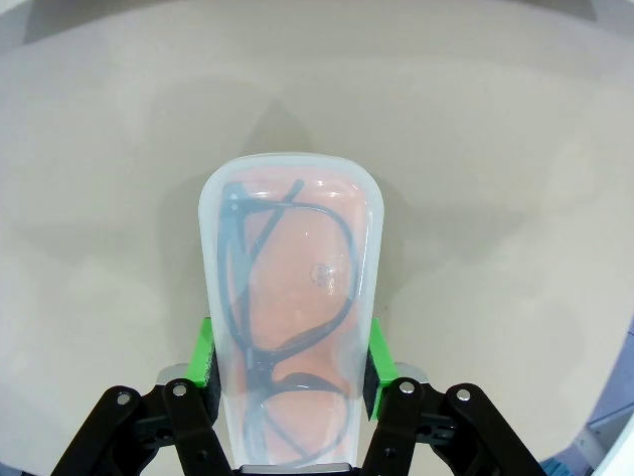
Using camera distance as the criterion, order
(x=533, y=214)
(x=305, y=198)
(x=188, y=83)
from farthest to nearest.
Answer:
(x=533, y=214) → (x=188, y=83) → (x=305, y=198)

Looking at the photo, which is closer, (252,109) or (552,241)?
(252,109)

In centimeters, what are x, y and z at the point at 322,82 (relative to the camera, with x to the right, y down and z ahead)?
(0.2, -6.5, 14.2)

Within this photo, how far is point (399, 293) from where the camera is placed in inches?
6.91

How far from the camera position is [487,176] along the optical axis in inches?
6.27

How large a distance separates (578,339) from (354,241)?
0.656 feet

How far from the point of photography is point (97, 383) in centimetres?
18.3

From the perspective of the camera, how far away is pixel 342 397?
127 millimetres

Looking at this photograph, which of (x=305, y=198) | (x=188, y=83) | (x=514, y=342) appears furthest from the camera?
(x=514, y=342)

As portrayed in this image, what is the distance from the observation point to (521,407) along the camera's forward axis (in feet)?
0.705

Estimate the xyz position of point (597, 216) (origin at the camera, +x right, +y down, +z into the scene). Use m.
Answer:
(0.166, -0.013, 0.171)

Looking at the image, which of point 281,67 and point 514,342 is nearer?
point 281,67

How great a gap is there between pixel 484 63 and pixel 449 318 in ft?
0.424

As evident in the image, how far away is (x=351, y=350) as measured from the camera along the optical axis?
0.403 ft

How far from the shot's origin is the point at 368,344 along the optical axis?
12.5cm

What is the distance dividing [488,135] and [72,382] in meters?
0.275

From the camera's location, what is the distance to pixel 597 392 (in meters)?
0.224

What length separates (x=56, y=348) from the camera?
174 mm

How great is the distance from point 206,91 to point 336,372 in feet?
0.402

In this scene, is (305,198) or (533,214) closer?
(305,198)

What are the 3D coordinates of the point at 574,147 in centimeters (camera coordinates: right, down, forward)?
(13.7, -4.9, 15.6)

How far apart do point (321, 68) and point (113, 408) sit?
0.470 ft

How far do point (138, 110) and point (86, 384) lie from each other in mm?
168
